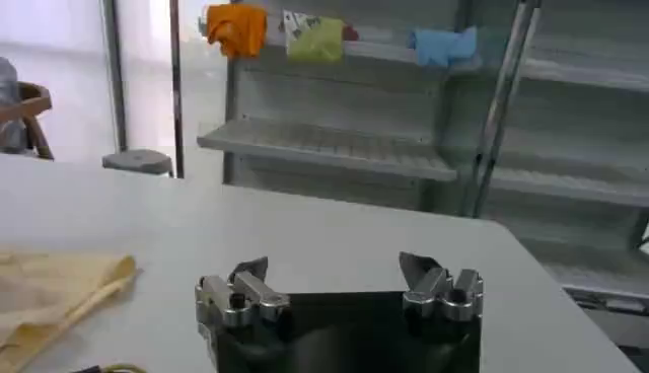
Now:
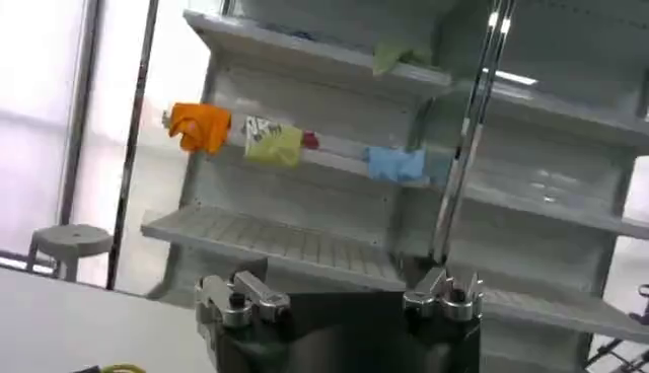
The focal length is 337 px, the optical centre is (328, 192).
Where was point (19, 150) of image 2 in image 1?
[68, 83]
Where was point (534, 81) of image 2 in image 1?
out of view
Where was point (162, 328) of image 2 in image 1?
[247, 206]
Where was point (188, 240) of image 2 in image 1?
[240, 148]
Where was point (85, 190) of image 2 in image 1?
[135, 116]
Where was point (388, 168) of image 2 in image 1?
[438, 52]
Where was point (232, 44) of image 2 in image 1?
out of view
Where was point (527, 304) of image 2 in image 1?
[585, 185]
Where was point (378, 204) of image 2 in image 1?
[424, 98]
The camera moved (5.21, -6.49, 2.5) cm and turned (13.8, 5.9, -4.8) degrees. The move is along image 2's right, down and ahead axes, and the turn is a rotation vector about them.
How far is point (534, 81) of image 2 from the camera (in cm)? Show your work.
In image 1: out of view, so can't triangulate
Depth ≈ 120.8 cm
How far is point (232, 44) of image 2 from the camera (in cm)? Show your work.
In image 1: out of view, so can't triangulate
Depth ≈ 119.9 cm
